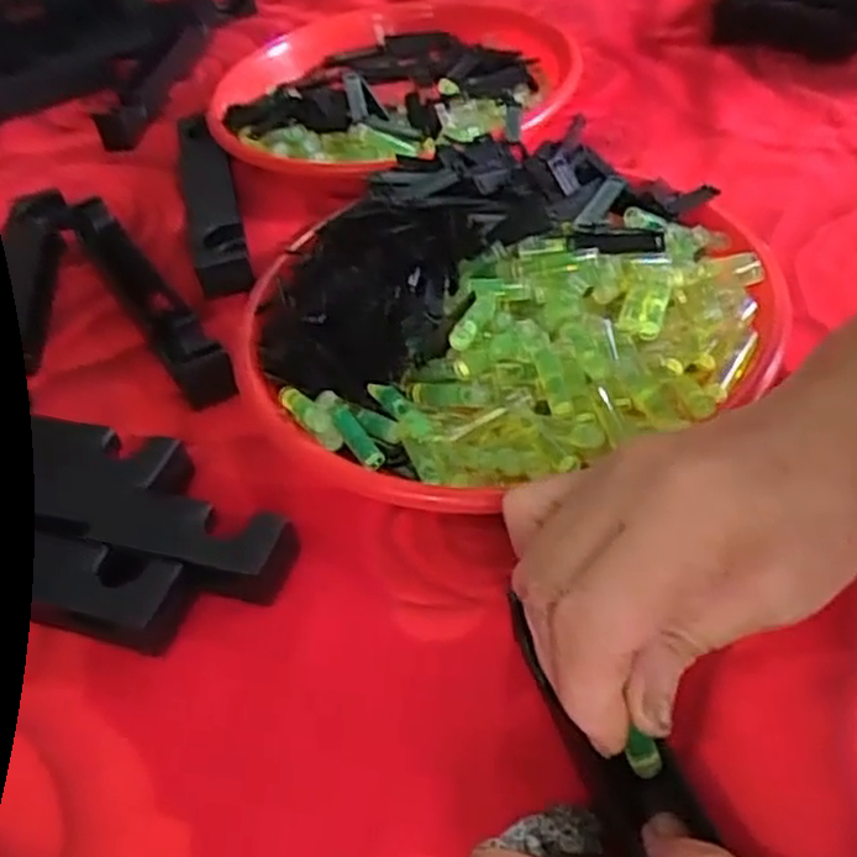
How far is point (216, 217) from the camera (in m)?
0.547
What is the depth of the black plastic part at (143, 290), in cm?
50.0
